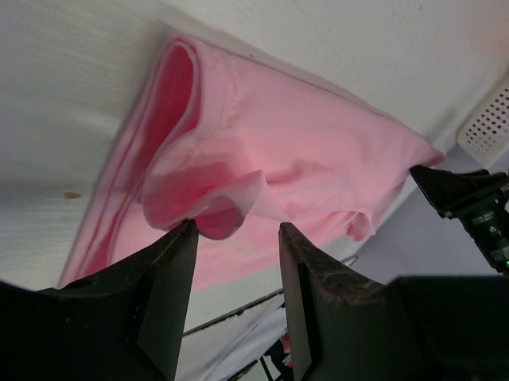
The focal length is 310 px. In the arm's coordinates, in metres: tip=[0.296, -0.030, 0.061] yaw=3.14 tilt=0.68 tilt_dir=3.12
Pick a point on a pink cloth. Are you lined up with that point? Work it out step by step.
Pink cloth: at (231, 144)
Going straight down, the gripper lands at: (211, 200)
Error right in the picture ≈ 0.021 m
Error up in the picture ≈ 0.018 m
Picture right, in the arm's axes = (cos(yaw), sin(yaw)) = (cos(3.14), sin(3.14)) = (-1.000, 0.002)
Picture up, in the arm's axes = (-sin(yaw), cos(yaw)) = (-0.002, -1.000)
Move = error right × picture right + error up × picture up = 0.021 × (-1.000, 0.002) + 0.018 × (-0.002, -1.000) = (-0.021, -0.018) m
New position = tip + move = (0.296, -0.030) + (-0.021, -0.018) = (0.275, -0.048) m
Length of the move = √((-0.021)² + (-0.018)²) = 0.028 m
Lined up (within 0.02 m)? 0.028 ≥ 0.02, so no
